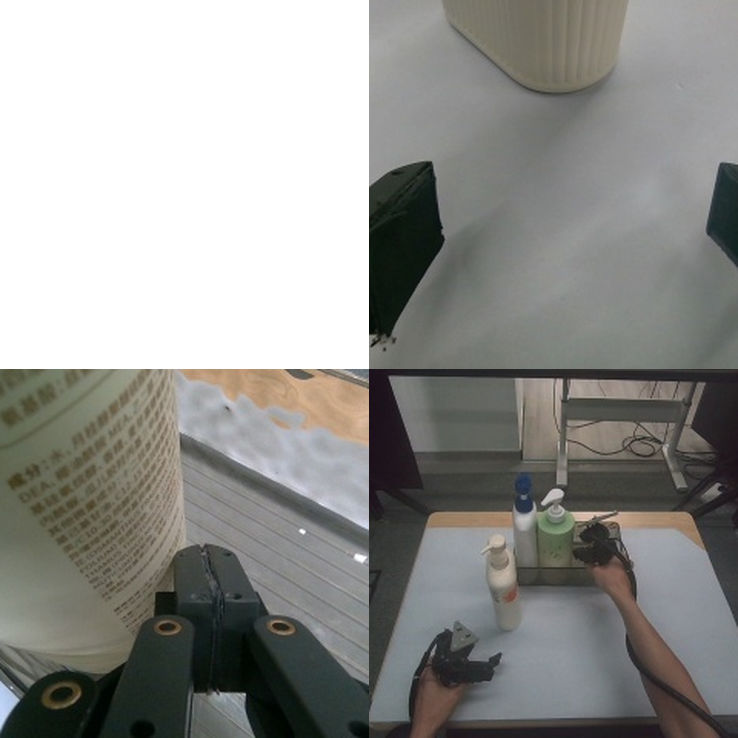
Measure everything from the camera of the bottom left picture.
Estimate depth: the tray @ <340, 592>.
17cm

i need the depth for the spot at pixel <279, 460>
18cm

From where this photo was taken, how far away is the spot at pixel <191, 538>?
18cm

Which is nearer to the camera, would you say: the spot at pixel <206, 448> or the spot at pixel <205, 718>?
the spot at pixel <205, 718>

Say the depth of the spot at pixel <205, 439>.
21cm

